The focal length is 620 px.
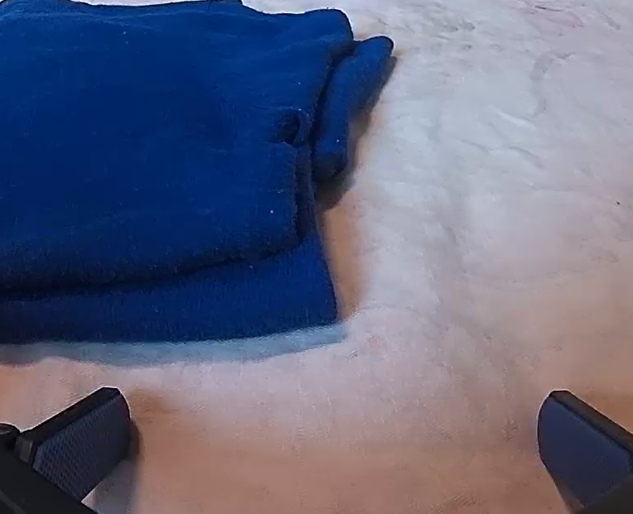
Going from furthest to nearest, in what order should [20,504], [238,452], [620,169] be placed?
[620,169] → [238,452] → [20,504]

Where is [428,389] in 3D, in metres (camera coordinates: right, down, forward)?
(0.028, 0.033, 0.149)

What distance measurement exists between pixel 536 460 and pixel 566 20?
354 mm

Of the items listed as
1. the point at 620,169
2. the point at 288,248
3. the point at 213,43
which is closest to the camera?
the point at 288,248

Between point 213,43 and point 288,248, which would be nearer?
point 288,248

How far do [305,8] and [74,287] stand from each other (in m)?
0.291

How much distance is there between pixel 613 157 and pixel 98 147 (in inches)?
7.98

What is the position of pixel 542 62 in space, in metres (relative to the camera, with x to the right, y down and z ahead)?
(0.126, -0.110, 0.318)

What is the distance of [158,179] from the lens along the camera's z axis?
17.7 centimetres

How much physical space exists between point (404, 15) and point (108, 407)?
0.331 m

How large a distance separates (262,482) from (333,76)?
0.589 feet

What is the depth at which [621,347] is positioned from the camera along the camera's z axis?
157 mm

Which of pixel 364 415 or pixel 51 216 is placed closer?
pixel 364 415

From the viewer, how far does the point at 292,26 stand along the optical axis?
1.023ft

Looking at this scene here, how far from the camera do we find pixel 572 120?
26.4 centimetres

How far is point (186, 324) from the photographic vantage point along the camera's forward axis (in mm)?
158

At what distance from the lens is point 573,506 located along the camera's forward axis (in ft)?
0.398

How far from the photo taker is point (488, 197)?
21.4 cm

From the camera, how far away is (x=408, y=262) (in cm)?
18.5

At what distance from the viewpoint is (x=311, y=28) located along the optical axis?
1.011ft

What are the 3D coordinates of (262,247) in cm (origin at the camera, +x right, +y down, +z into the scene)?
(-1.4, -0.3, 15.9)

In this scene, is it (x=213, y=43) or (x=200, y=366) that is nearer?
(x=200, y=366)
